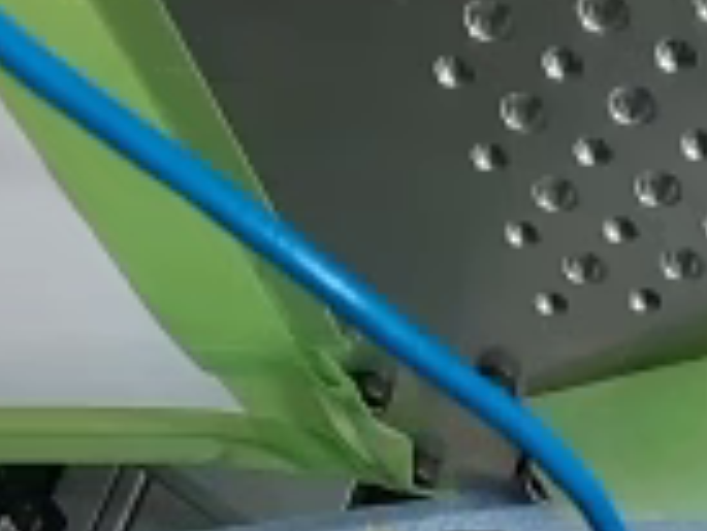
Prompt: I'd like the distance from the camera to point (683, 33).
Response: approximately 0.255m

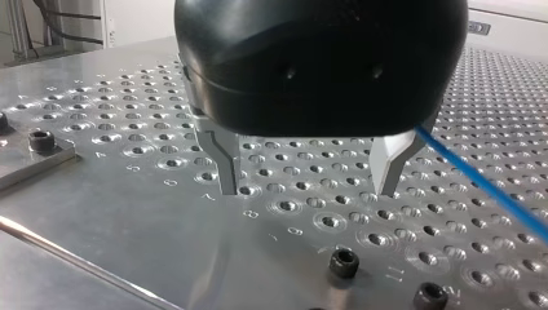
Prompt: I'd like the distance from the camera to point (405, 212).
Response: approximately 0.183m

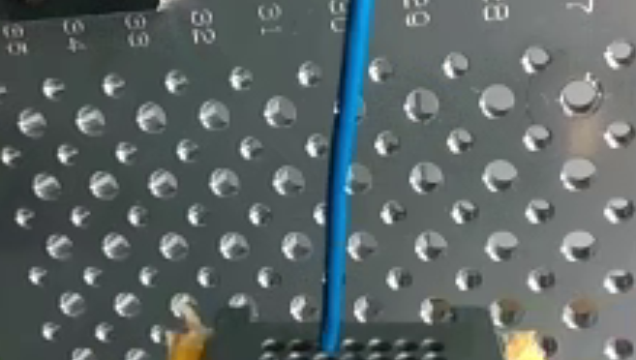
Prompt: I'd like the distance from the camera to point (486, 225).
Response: approximately 0.238m

